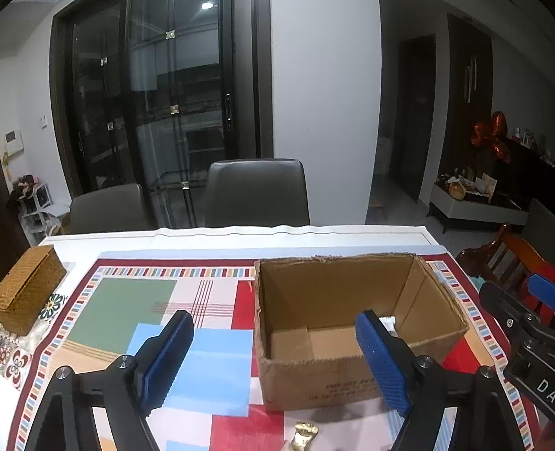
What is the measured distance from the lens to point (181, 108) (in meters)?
1.262

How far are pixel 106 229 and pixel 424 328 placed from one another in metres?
0.958

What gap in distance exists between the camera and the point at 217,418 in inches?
9.38

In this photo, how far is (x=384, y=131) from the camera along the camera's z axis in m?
3.155

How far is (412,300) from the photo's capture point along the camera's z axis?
0.313 m

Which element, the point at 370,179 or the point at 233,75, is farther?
the point at 370,179

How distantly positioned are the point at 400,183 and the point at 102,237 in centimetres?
338.3

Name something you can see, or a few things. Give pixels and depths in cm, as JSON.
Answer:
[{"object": "bench", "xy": [237, 233], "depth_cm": 64.8}, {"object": "colourful patchwork cloth", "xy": [135, 295], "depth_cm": 43.8}, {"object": "gold wrapped snack", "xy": [303, 439], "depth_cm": 21.0}, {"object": "open brown cardboard box", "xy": [316, 381], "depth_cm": 19.5}]

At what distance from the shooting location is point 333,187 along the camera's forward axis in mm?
1418

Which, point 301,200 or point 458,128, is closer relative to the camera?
point 301,200

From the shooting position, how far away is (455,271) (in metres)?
0.486

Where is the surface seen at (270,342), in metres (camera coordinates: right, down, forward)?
(-0.010, 0.181, 0.344)

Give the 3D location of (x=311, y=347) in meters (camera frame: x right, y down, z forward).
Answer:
(0.054, 0.187, 0.335)

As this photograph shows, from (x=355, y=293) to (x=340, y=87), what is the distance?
3.852ft

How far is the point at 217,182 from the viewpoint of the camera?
897mm

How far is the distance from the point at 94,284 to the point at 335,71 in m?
1.373

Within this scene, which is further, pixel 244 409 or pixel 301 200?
pixel 301 200

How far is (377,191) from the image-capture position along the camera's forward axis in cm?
287.2
